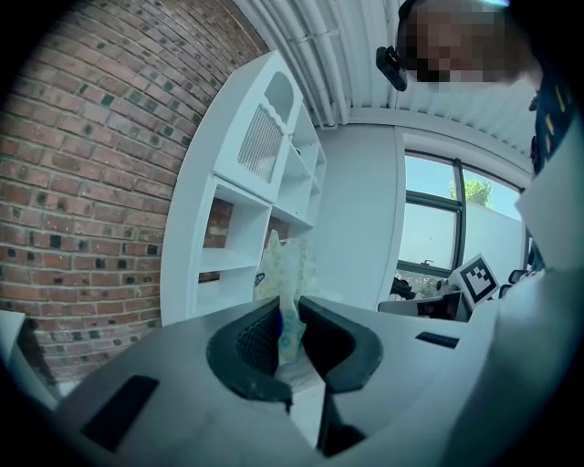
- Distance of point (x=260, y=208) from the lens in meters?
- About 0.575 m.
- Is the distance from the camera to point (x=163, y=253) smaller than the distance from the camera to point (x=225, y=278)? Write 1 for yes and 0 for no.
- 1
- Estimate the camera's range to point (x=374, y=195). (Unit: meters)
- About 1.319 m.
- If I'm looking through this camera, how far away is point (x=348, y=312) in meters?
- About 0.076 m.
